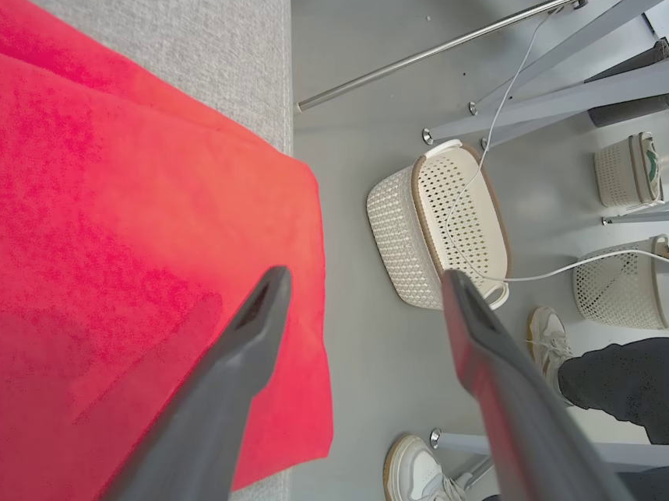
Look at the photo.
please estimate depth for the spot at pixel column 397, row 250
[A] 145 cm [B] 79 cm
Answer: B
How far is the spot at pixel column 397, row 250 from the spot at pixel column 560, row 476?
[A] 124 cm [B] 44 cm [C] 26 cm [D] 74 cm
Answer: D
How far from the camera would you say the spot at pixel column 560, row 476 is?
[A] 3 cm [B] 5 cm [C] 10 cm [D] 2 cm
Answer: B
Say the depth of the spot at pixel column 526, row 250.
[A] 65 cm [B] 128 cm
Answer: B
